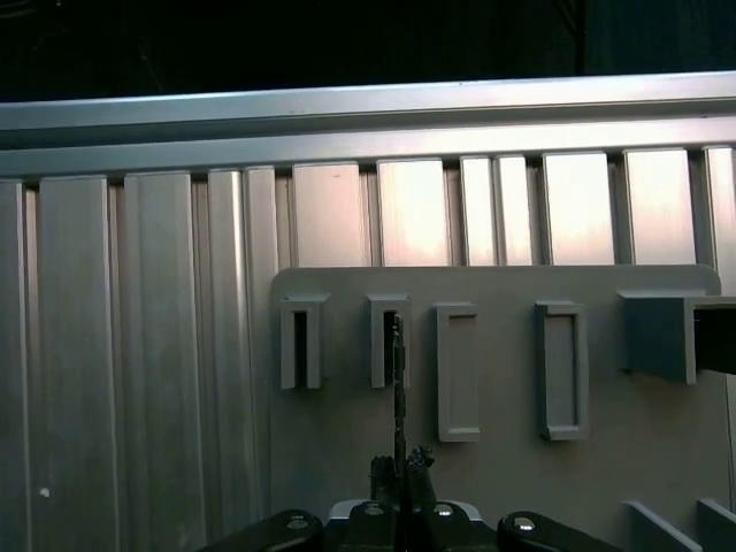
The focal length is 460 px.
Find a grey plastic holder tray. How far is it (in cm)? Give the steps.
Position in the image: (527, 355)
Edges: (270, 408), (725, 408)
Span in the image = 725 - 270 = 455 px
True span ≈ 20.8 cm
Depth = focal length × true span / span in the image = 460 × 20.8 / 455 = 21.0 cm
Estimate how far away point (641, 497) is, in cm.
20.4
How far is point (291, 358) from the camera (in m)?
0.182
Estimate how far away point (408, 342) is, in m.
0.201
